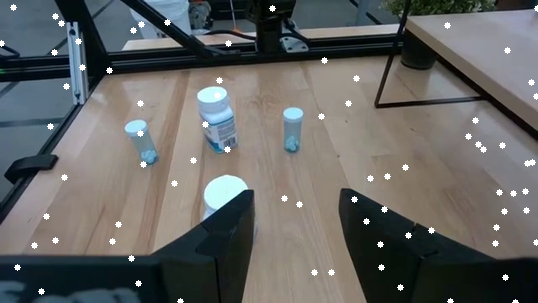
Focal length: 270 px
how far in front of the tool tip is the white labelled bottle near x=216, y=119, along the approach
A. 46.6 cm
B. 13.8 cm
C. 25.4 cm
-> C
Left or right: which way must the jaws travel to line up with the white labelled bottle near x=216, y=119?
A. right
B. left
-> B
